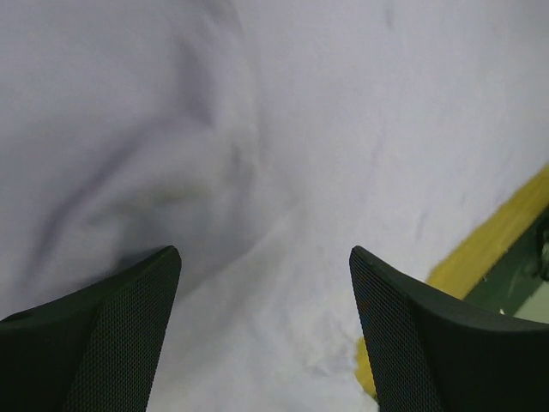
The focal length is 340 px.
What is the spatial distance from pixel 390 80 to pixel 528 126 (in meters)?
0.190

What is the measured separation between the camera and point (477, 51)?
222mm

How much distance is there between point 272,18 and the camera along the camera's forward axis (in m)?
0.141

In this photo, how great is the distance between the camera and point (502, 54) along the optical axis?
0.779ft

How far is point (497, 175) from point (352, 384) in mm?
218

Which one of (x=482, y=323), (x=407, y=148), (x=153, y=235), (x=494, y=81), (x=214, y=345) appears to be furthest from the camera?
(x=494, y=81)

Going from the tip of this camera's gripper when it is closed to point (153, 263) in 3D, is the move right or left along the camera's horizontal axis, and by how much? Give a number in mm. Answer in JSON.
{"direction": "left", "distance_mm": 37}

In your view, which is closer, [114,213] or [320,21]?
[114,213]

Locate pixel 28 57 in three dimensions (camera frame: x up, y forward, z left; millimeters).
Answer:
(47, 102, 76)

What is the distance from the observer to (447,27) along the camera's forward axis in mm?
199

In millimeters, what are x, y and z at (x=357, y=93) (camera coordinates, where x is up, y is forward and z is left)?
(62, 179, -43)

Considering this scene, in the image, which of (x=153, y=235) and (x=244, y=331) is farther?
(x=244, y=331)

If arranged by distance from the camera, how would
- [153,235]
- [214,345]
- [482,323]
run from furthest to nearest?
1. [214,345]
2. [153,235]
3. [482,323]

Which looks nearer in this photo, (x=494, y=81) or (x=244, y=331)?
(x=244, y=331)

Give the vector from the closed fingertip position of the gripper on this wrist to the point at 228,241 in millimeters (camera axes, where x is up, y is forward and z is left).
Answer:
(3, 16, 17)

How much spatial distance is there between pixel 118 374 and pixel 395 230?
19.5 centimetres

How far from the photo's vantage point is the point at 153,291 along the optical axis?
117mm

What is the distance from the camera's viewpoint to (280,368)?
0.217 meters

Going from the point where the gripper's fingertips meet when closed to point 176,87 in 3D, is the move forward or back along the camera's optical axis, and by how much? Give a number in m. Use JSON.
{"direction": "back", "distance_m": 0.022}

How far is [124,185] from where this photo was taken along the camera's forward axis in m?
0.130

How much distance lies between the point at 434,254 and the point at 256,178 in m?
0.187

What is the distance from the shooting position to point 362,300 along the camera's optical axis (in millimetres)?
130

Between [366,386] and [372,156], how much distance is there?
0.203 metres

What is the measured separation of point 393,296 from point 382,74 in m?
0.136

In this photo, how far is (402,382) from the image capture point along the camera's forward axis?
88 millimetres

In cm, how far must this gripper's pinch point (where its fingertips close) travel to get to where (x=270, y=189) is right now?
3.5

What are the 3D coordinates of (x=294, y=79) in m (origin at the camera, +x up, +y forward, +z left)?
(0.061, 0.156, -0.008)
